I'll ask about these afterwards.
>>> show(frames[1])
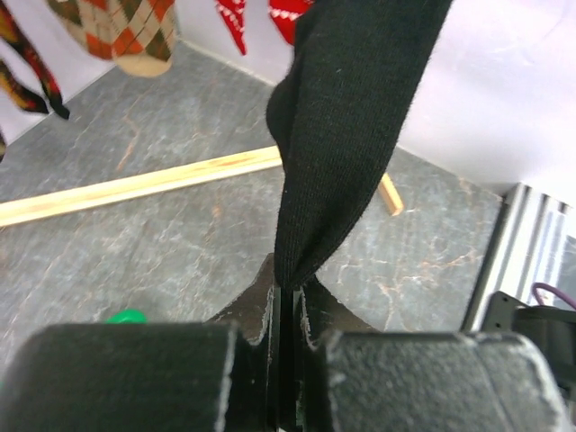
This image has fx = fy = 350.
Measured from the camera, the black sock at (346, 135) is 91 mm away.
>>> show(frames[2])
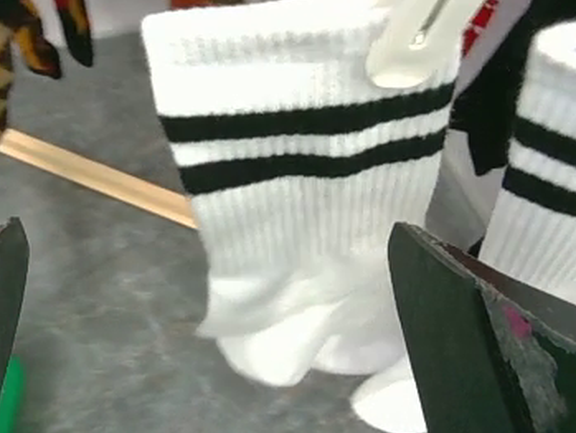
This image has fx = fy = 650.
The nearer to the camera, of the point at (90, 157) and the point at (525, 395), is the point at (525, 395).
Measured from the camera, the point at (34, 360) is 533 mm away.
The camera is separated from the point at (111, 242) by 595 mm.
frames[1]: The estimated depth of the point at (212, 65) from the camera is 663 mm.
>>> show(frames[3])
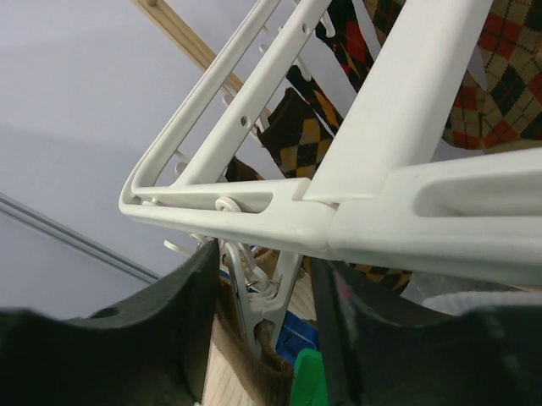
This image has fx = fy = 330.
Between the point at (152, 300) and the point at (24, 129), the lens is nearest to the point at (152, 300).
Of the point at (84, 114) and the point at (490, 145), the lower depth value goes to the point at (490, 145).
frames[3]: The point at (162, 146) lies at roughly 226 mm from the camera.
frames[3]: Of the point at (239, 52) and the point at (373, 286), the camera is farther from the point at (239, 52).
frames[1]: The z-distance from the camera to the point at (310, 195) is 94 mm.
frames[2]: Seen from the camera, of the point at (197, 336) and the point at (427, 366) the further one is the point at (197, 336).
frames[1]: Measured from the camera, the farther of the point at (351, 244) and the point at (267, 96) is the point at (267, 96).
